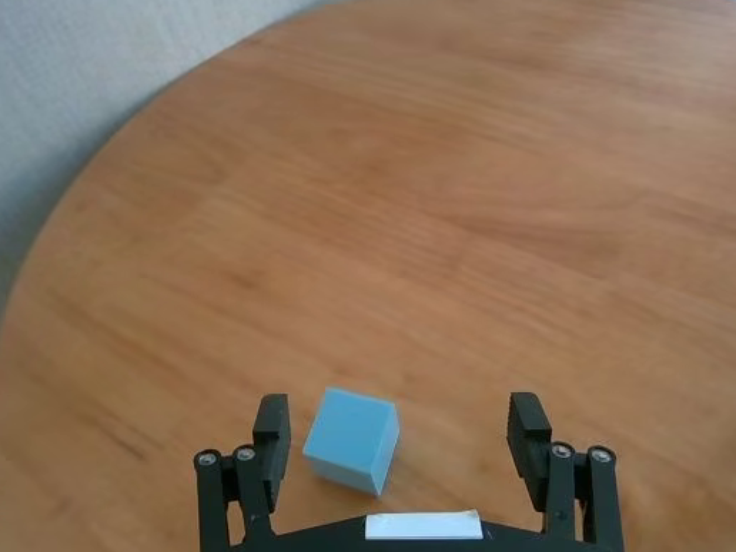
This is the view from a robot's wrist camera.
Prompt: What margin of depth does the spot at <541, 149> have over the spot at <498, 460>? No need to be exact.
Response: The range offset of the spot at <541, 149> beyond the spot at <498, 460> is 11 centimetres.

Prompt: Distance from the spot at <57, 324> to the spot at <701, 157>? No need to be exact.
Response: Straight-line distance, the spot at <701, 157> to the spot at <57, 324>: 39 centimetres.

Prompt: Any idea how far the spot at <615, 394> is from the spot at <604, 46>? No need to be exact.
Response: The estimated distance from the spot at <604, 46> to the spot at <615, 394> is 28 centimetres.

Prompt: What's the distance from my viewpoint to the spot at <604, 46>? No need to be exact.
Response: The depth at the spot at <604, 46> is 41 centimetres.

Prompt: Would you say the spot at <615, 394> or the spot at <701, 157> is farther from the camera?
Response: Out of the spot at <615, 394> and the spot at <701, 157>, the one further from the camera is the spot at <701, 157>.

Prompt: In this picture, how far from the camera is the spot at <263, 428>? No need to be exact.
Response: From the lens, the spot at <263, 428> is about 16 centimetres away.

